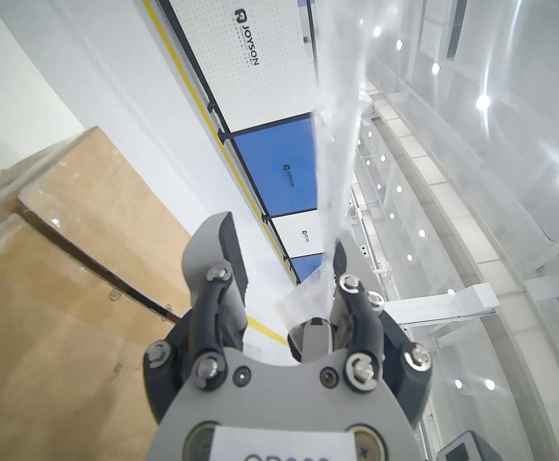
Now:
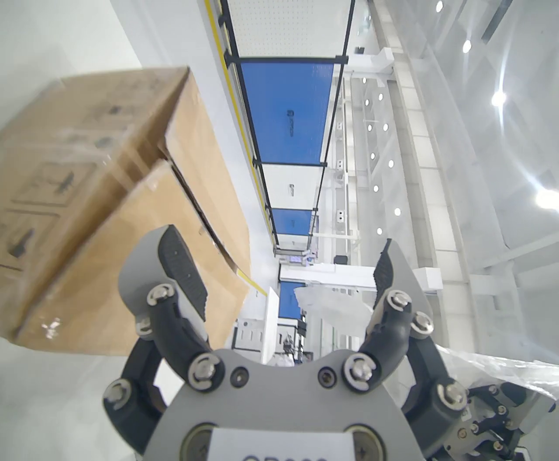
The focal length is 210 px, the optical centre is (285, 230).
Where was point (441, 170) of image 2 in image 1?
[451, 181]
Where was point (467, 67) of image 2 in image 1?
[442, 84]
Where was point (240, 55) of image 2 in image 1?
[231, 130]
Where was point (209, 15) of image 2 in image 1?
[198, 106]
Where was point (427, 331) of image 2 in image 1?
on the gripper
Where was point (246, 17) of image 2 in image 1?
[229, 100]
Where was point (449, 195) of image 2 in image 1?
[469, 204]
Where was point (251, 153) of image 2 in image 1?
[259, 210]
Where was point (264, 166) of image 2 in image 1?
[274, 219]
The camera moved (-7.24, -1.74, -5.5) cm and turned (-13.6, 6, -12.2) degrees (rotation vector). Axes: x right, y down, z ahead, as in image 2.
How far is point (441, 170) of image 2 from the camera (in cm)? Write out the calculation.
Match in image 1: (451, 181)
Lens distortion: small
Without the rotation = (451, 181) rotated by (13.6, -6, 12.2) degrees = (438, 166)
Parallax in y = 166 - 170 = -4 px, too small to triangulate
Depth ≈ 540.4 cm
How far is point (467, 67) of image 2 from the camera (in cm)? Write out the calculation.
Match in image 1: (442, 84)
Lens distortion: too large to triangulate
Depth ≈ 441.3 cm
